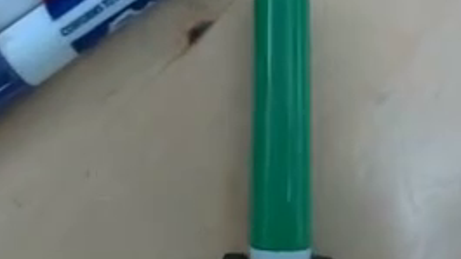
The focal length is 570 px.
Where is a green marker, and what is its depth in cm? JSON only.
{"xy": [282, 46], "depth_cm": 9.6}
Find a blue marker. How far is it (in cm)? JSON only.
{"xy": [16, 61], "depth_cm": 9.5}
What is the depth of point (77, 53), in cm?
9.8
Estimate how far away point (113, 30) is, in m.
0.099
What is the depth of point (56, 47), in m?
0.096
